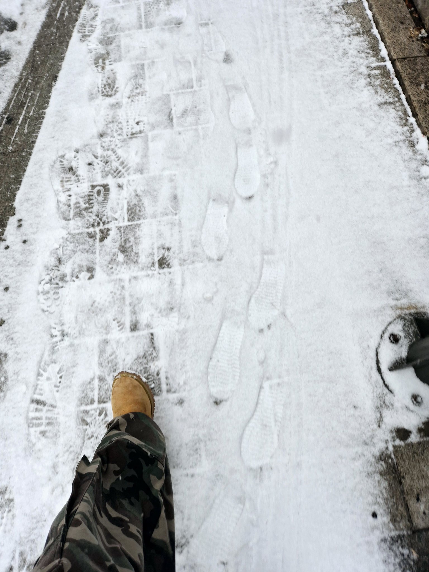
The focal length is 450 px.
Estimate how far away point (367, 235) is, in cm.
140.4
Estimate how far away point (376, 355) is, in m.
1.286
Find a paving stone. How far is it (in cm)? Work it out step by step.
Position in the image: (154, 301)
Edge pixels: (139, 330), (169, 271)
Span in the image = sqrt((169 - 139)^2 + (330 - 271)^2) = 66 px
Actual span ≈ 20.4 cm
Distance = focal length * actual span / span in the image = 450 * 20.4 / 66 = 139.1 cm
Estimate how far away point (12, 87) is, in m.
1.753
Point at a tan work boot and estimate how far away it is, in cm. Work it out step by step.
Position in the image: (131, 395)
Edge pixels: (114, 379), (152, 414)
Span in the image = sqrt((152 - 114)^2 + (414 - 379)^2) = 52 px
Actual span ≈ 14.5 cm
Distance = focal length * actual span / span in the image = 450 * 14.5 / 52 = 125.5 cm
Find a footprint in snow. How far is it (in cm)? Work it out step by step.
Position in the image: (264, 424)
Edge pixels: (252, 467), (277, 379)
Span in the image = sqrt((277 - 252)^2 + (467 - 379)^2) = 91 px
Actual span ≈ 25.0 cm
Distance = focal length * actual span / span in the image = 450 * 25.0 / 91 = 123.6 cm
